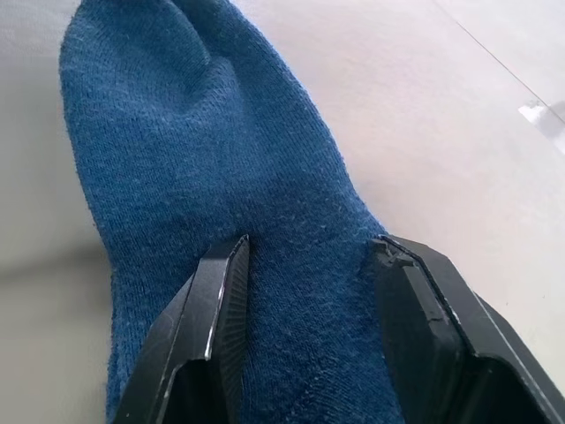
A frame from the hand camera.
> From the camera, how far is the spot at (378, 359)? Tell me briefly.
Roughly 88 mm from the viewpoint.
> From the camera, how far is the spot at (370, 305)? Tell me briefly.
Roughly 93 mm from the viewpoint.
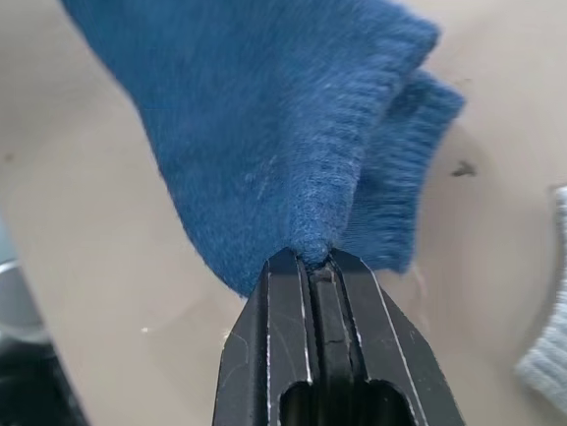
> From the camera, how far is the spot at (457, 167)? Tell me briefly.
Roughly 150 mm from the viewpoint.
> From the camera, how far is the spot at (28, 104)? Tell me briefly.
Roughly 201 mm from the viewpoint.
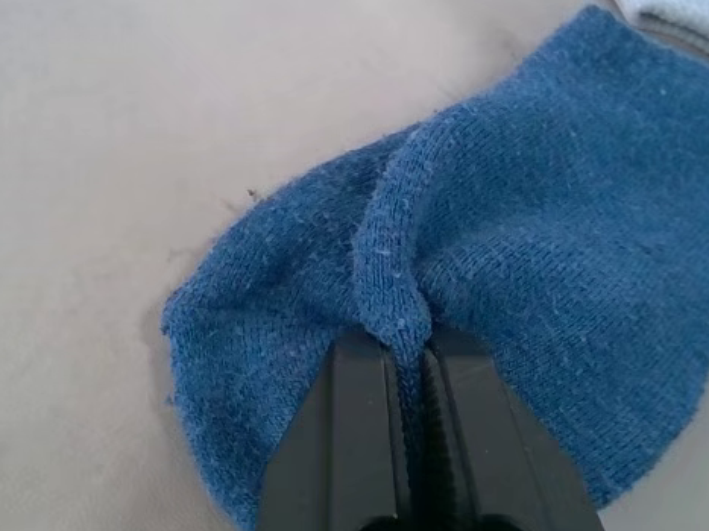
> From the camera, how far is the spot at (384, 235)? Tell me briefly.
Roughly 98 mm from the viewpoint.
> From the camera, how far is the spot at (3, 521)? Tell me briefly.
Roughly 82 mm from the viewpoint.
